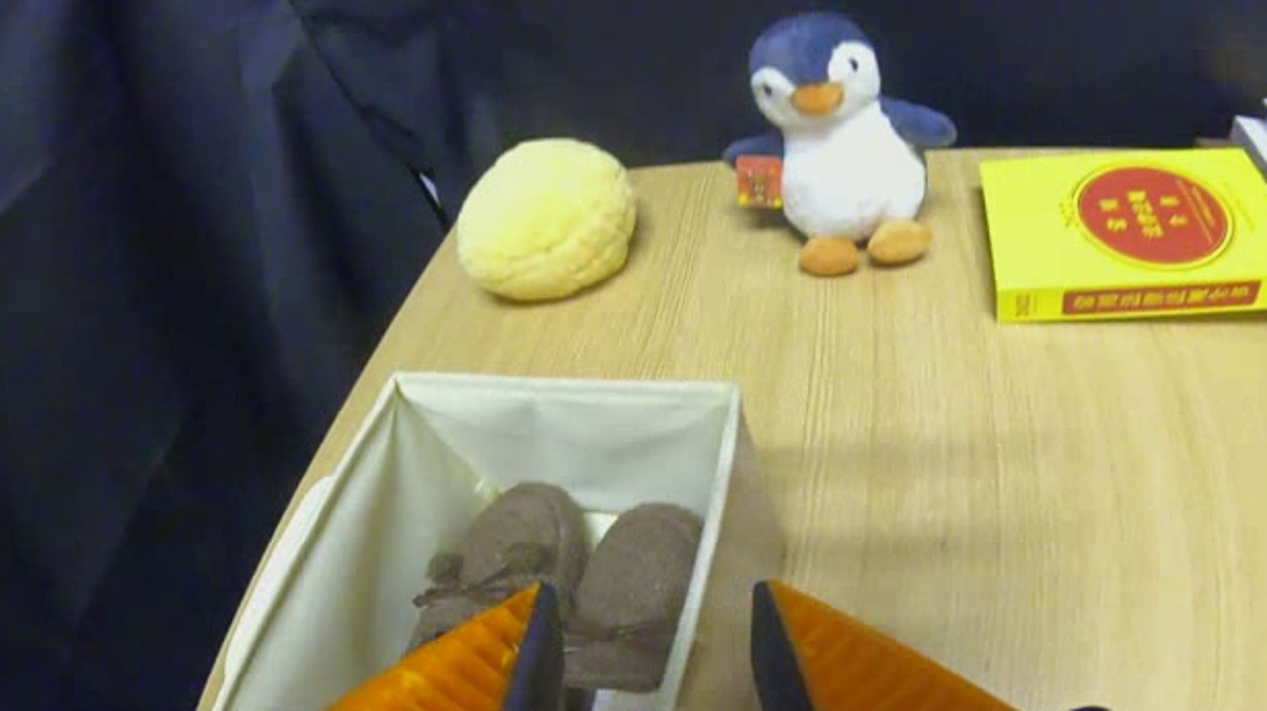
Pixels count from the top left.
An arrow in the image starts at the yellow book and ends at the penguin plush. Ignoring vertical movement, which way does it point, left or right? left
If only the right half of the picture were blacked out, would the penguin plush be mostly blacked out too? yes
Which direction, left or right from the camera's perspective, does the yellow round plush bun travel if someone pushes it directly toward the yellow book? right
